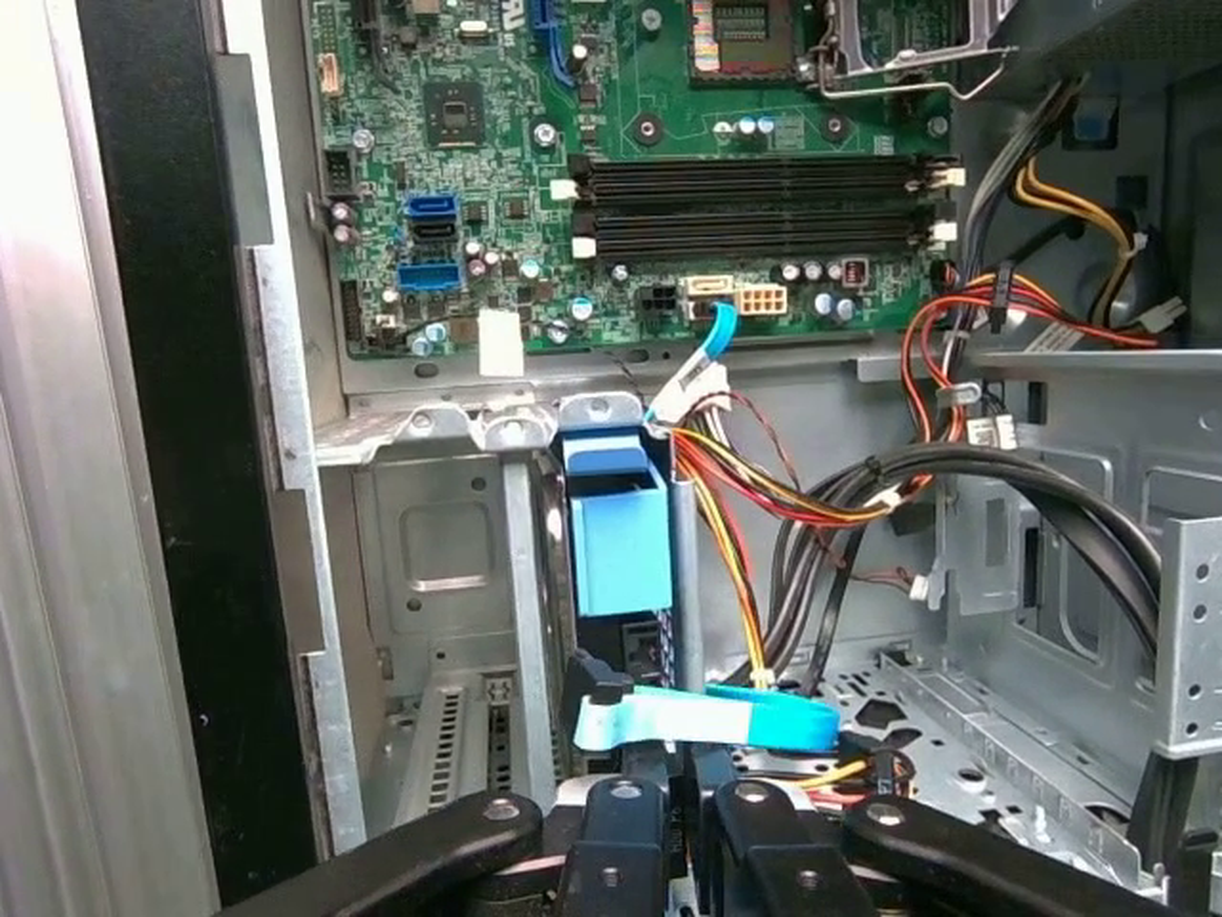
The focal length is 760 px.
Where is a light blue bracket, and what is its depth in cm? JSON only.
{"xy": [617, 488], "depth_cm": 16.6}
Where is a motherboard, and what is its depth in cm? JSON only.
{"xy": [600, 170], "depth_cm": 28.5}
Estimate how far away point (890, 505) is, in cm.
28.1
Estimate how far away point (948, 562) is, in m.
0.289
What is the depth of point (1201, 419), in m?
0.209
